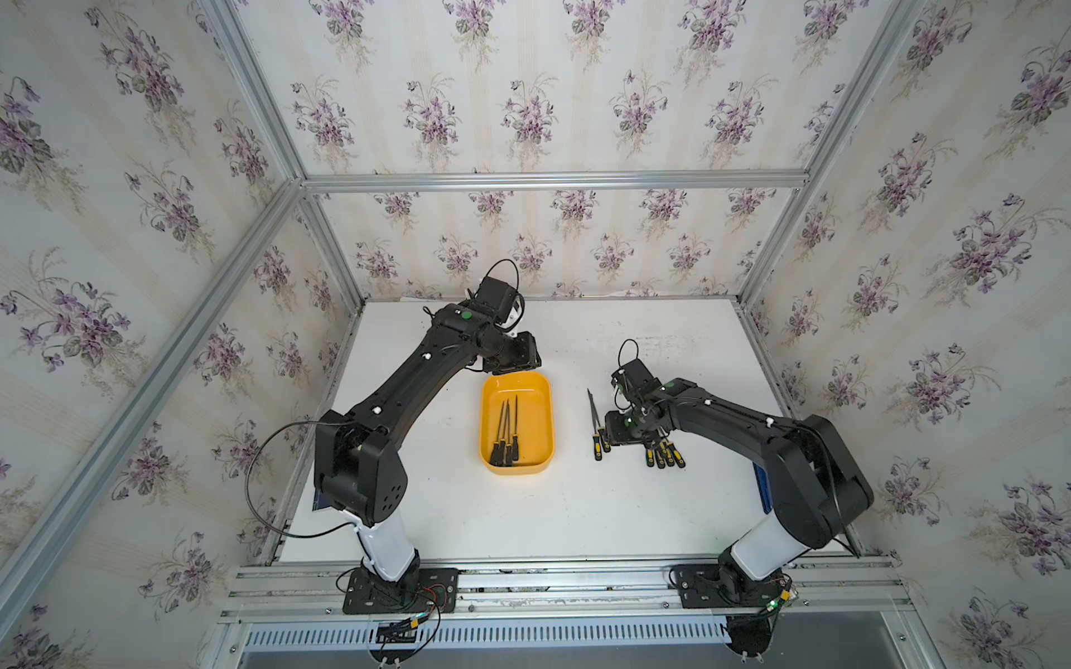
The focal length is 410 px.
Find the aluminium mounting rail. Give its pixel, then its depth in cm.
(617, 588), 76.4 cm
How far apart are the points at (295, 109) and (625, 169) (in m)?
0.73
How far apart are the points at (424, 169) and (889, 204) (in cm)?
97.4
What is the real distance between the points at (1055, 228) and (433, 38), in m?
1.01
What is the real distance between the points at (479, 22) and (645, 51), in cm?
32.4
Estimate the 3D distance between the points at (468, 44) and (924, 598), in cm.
131.3
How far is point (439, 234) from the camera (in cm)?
110.5
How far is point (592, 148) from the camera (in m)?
0.94
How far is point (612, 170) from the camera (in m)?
0.98
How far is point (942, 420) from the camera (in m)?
0.69
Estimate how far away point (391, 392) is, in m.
0.50
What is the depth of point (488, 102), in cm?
85.9
